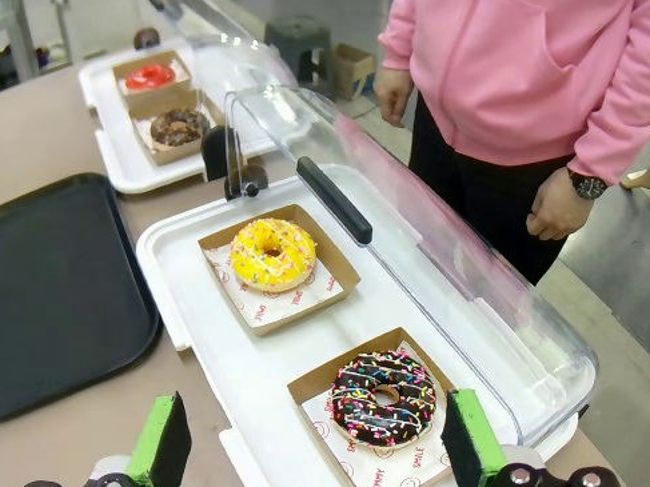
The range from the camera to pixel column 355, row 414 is 39.4 cm.
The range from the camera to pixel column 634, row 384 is 133.1 cm.
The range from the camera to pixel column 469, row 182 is 80.4 cm.
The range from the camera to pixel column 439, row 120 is 77.3 cm.
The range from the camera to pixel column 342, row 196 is 33.7 cm.
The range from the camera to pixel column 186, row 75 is 84.0 cm.
